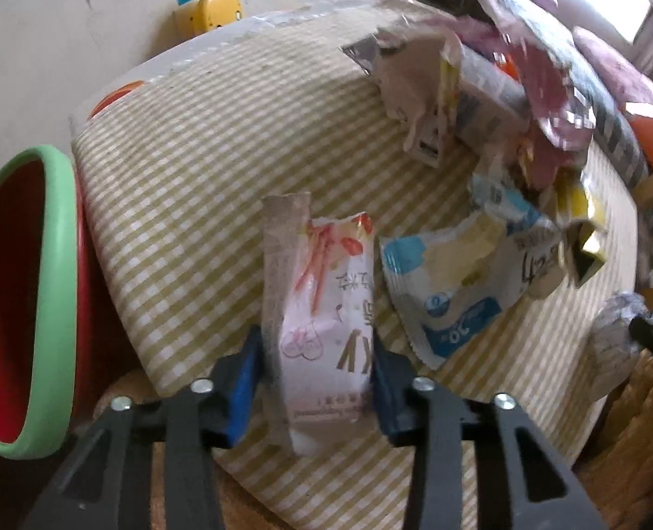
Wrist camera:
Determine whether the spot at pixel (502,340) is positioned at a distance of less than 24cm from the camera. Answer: Yes.
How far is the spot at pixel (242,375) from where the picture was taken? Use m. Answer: ~0.083m.
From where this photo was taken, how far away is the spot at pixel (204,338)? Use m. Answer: ~0.122m.
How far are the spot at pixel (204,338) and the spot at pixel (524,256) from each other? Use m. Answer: ~0.155m.
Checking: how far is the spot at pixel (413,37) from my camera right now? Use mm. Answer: ~107mm.
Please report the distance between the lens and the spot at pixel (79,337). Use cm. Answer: ~9.9cm.
